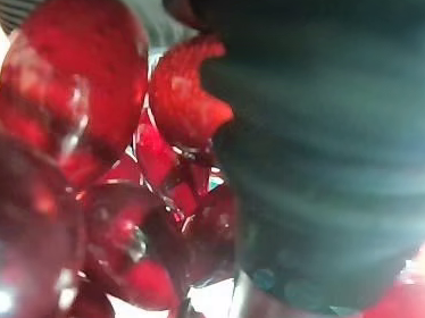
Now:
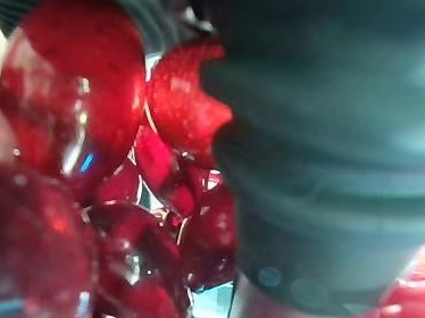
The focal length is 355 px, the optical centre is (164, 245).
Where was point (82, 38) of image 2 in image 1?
moved
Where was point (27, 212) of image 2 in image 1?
moved
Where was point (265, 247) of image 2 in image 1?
on the gripper
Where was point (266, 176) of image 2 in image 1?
on the gripper
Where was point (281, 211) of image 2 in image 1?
on the gripper
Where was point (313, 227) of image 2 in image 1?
on the gripper
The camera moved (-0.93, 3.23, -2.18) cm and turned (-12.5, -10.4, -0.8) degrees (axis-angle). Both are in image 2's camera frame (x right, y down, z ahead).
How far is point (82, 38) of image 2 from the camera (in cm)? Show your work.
In image 1: it moved, so can't triangulate
Depth by eye ≈ 7.9 cm
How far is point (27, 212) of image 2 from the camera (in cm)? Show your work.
In image 1: it moved, so can't triangulate
Depth by eye ≈ 6.3 cm
